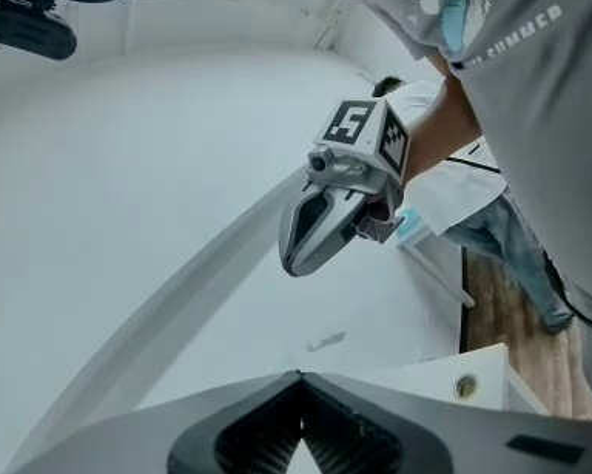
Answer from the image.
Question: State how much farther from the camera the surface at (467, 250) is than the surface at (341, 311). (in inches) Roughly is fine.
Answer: roughly 31 inches

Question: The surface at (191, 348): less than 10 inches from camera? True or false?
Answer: false

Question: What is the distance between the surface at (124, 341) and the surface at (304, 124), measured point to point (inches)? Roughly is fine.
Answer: roughly 57 inches

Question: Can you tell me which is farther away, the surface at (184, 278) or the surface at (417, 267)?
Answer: the surface at (417, 267)

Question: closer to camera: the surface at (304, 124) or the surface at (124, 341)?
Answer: the surface at (124, 341)

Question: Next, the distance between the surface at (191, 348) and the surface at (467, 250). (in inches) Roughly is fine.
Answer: roughly 84 inches

